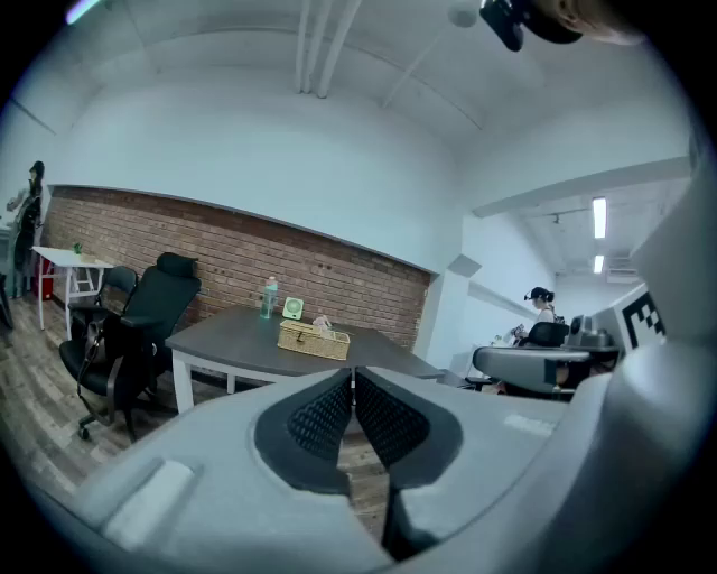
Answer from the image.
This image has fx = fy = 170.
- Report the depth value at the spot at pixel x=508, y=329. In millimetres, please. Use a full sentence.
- The spot at pixel x=508, y=329 is at a depth of 2468 mm.
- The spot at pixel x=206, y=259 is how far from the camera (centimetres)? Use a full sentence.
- From the lens, the spot at pixel x=206, y=259 is about 104.6 cm away.
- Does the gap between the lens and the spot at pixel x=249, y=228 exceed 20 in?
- Yep
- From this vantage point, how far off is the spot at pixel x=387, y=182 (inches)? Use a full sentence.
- The range from the camera to the spot at pixel x=387, y=182 is 54.9 in.
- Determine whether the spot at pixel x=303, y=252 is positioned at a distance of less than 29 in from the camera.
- Nope
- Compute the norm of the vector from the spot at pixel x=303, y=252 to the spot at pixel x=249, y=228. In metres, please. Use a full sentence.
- The spot at pixel x=303, y=252 and the spot at pixel x=249, y=228 sit about 0.475 m from each other.
